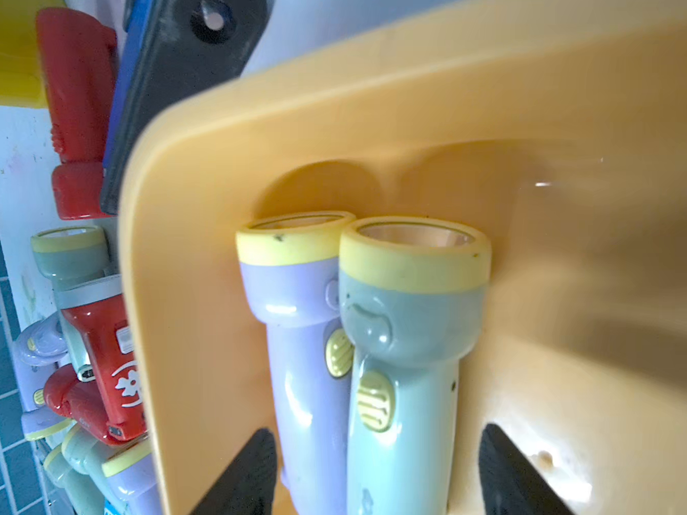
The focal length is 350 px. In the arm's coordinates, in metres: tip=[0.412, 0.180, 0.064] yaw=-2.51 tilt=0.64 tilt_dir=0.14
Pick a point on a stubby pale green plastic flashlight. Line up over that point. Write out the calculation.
Stubby pale green plastic flashlight: pixel (404, 350)
Going straight down, the gripper lands at: (387, 422)
Gap right in the picture ≈ 0.006 m
Gap up in the picture ≈ 0.023 m
Picture right, in the arm's axes = (cos(yaw), sin(yaw)) = (cos(-2.51), sin(-2.51)) = (-0.807, -0.590)
Picture up, in the arm's axes = (-sin(yaw), cos(yaw)) = (0.590, -0.807)
Move = gap right × picture right + gap up × picture up = 0.006 × (-0.807, -0.590) + 0.023 × (0.590, -0.807) = (0.009, -0.022) m
Target = tip + move = (0.412, 0.180) + (0.009, -0.022) = (0.421, 0.158) m
Length of the move = √(0.009² + (-0.022)²) = 0.024 m
Already lined up (within 0.02 m)? 0.024 ≥ 0.02, so no
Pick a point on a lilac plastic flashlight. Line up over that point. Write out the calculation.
Lilac plastic flashlight: pixel (298, 329)
Going straight down, the gripper lands at: (387, 422)
Gap right in the picture ≈ -0.040 m
Gap up in the picture ≈ 0.016 m
Picture right, in the arm's axes = (cos(yaw), sin(yaw)) = (cos(-2.51), sin(-2.51)) = (-0.807, -0.590)
Picture up, in the arm's axes = (-sin(yaw), cos(yaw)) = (0.590, -0.807)
Move = gap right × picture right + gap up × picture up = -0.040 × (-0.807, -0.590) + 0.016 × (0.590, -0.807) = (0.042, 0.011) m
Target = tip + move = (0.412, 0.180) + (0.042, 0.011) = (0.454, 0.191) m
Length of the move = √(0.042² + 0.011²) = 0.043 m
Already lined up (within 0.02 m)? 0.043 ≥ 0.02, so no
